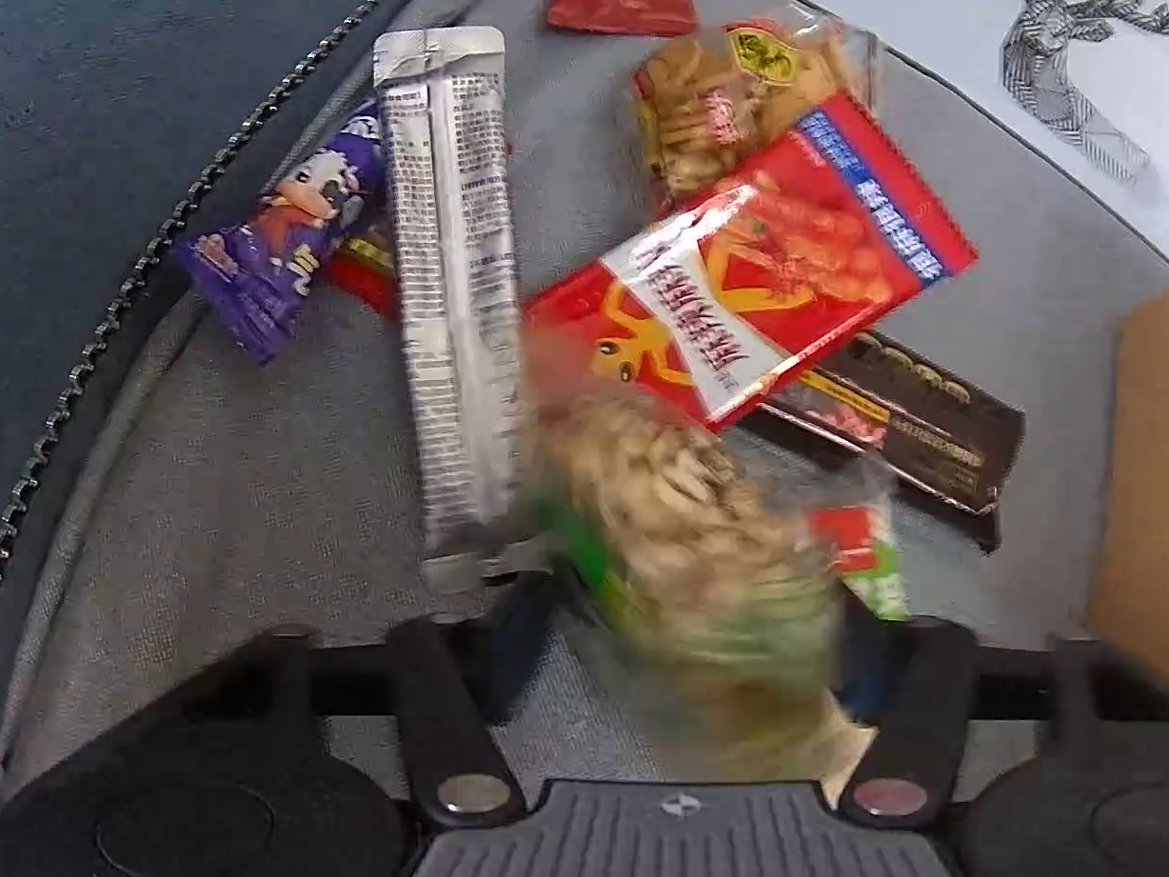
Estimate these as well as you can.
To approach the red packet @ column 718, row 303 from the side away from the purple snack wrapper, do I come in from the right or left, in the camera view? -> right
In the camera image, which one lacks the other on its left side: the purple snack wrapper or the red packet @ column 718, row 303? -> the purple snack wrapper
